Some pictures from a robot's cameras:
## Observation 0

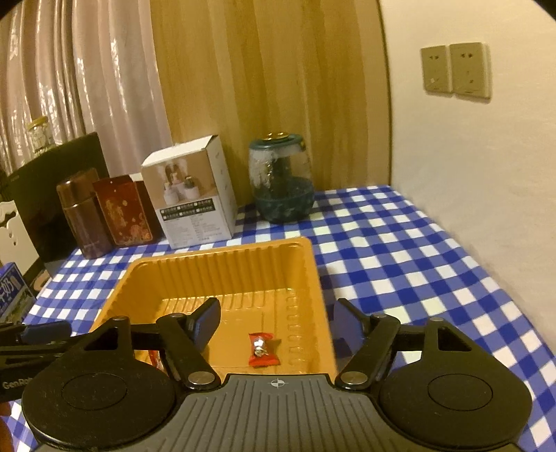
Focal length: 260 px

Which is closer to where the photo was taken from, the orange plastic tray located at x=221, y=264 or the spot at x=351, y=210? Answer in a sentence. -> In this photo, of the orange plastic tray located at x=221, y=264 and the spot at x=351, y=210, the one closer to the camera is the orange plastic tray located at x=221, y=264.
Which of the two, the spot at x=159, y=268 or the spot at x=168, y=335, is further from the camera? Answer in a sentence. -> Between the spot at x=168, y=335 and the spot at x=159, y=268, the one that lies farther from the camera is the spot at x=159, y=268.
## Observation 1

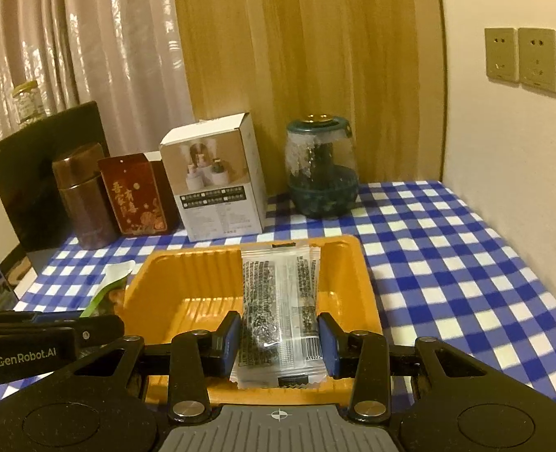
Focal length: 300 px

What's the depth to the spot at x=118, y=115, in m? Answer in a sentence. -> The spot at x=118, y=115 lies at roughly 1.337 m from the camera.
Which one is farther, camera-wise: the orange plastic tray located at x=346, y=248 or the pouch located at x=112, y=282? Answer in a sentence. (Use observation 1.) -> Looking at the orange plastic tray located at x=346, y=248 and the pouch located at x=112, y=282, the one further back is the orange plastic tray.
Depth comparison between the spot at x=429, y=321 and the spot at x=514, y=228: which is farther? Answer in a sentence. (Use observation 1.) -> Measured from the camera, the farther of the spot at x=429, y=321 and the spot at x=514, y=228 is the spot at x=514, y=228.
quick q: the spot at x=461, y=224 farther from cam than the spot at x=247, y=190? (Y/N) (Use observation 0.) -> N
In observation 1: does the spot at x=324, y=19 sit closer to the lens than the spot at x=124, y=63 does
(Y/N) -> Y
